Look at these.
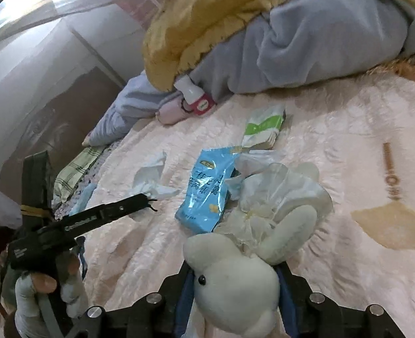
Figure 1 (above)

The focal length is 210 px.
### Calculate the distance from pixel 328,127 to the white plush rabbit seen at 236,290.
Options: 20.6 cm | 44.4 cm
20.6 cm

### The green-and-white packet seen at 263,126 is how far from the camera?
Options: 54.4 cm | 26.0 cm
26.0 cm

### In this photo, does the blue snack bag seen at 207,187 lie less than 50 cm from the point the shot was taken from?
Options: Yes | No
Yes

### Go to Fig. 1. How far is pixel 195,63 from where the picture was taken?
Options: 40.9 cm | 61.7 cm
40.9 cm

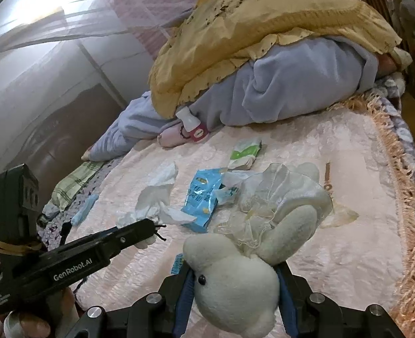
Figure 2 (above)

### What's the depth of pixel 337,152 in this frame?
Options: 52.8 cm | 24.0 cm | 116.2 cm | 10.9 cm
24.0 cm

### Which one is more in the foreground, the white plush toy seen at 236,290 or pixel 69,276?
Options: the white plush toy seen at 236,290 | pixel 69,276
the white plush toy seen at 236,290

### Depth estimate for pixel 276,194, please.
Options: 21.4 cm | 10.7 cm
10.7 cm

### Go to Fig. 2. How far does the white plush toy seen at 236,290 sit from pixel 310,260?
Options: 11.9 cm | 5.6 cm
11.9 cm

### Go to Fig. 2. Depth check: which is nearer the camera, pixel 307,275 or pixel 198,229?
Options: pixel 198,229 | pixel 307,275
pixel 307,275

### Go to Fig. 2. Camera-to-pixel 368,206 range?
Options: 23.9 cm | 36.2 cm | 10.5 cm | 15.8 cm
15.8 cm

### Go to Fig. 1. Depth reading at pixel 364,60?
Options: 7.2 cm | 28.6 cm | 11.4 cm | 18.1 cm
18.1 cm

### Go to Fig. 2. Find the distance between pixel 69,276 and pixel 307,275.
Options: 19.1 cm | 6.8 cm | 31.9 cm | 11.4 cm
19.1 cm

